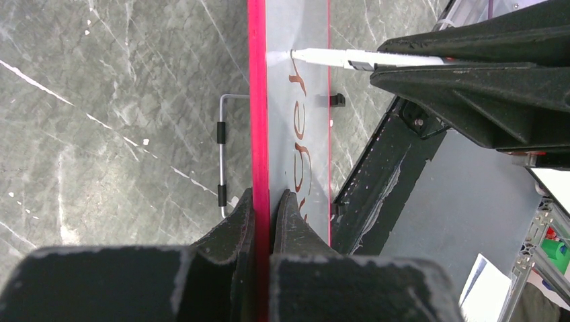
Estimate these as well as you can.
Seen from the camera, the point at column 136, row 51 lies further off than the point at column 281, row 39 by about 173 mm.
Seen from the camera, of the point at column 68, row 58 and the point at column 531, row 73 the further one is the point at column 68, row 58.
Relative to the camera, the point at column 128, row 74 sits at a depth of 307 mm.
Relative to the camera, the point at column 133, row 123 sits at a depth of 312 mm.
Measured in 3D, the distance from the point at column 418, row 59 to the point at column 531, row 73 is 45 mm.
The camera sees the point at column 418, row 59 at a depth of 141 mm.
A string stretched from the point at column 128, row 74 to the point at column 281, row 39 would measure 241 mm.
